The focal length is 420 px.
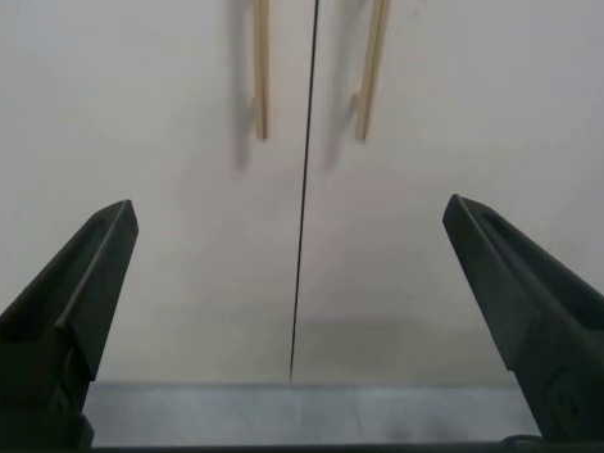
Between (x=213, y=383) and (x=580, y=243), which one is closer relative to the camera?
(x=580, y=243)

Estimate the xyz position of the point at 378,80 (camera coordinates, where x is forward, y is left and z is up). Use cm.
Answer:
(31.6, -5.6, 10.8)

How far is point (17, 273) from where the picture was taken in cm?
41.6

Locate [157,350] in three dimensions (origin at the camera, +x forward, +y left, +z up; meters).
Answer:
(0.536, 0.192, -0.165)

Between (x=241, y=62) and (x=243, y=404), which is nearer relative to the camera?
(x=241, y=62)

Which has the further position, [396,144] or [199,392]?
[199,392]

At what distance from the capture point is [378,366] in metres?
0.608

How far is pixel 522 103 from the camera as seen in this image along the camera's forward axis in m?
0.340

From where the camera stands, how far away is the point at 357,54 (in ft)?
0.991

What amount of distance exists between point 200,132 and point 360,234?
7.33 inches

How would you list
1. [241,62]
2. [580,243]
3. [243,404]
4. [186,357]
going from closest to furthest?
[241,62]
[580,243]
[186,357]
[243,404]

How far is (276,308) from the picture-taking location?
1.631ft

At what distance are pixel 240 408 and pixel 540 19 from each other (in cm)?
64.6

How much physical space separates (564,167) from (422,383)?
0.397 meters

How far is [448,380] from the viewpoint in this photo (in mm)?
650

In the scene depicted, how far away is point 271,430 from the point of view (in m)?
0.709

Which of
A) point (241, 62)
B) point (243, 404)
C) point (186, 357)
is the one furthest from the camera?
point (243, 404)

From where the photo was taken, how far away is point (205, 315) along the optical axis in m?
0.492

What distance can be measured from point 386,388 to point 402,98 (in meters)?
0.485

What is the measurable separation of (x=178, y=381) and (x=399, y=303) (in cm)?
33.7

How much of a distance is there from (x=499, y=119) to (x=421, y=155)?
2.52 inches

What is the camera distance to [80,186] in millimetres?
351

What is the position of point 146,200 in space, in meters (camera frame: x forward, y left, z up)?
(0.368, 0.141, 0.024)
